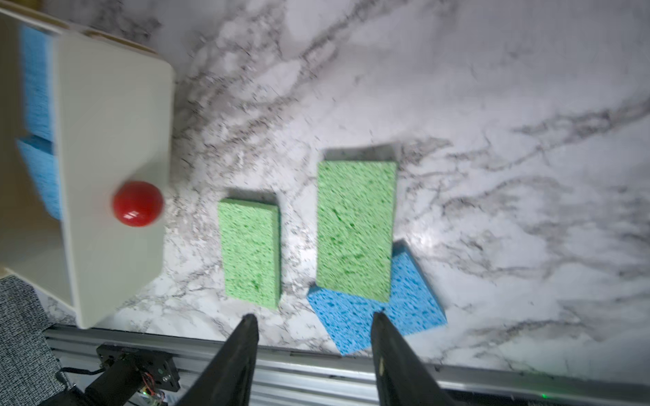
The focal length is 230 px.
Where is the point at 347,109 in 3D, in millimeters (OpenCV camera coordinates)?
(20, -79, 208)

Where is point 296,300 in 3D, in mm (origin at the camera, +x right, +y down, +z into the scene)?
(-36, 110, 282)

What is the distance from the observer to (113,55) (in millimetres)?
122

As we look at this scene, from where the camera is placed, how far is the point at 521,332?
0.721 feet

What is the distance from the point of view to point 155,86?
152 millimetres

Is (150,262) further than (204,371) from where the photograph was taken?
Yes

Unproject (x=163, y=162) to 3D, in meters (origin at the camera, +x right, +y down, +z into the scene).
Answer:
(-0.128, -0.030, 0.177)

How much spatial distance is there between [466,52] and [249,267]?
27.3 cm

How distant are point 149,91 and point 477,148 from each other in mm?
245

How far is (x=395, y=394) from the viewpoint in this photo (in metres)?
0.077

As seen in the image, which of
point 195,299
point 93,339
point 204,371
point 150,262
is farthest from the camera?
point 93,339

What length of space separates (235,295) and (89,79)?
0.233 m

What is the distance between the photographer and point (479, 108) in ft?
0.599

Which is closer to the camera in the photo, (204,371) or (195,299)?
(204,371)

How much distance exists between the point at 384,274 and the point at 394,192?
0.221 ft

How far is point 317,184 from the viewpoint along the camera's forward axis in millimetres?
215

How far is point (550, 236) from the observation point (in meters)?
0.194

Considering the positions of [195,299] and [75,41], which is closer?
[75,41]

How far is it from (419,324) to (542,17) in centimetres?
24.3

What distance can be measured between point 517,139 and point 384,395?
0.192m

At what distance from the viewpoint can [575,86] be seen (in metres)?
0.166

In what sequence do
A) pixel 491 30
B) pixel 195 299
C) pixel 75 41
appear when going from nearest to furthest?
pixel 75 41, pixel 491 30, pixel 195 299

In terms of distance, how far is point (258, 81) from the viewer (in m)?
0.222
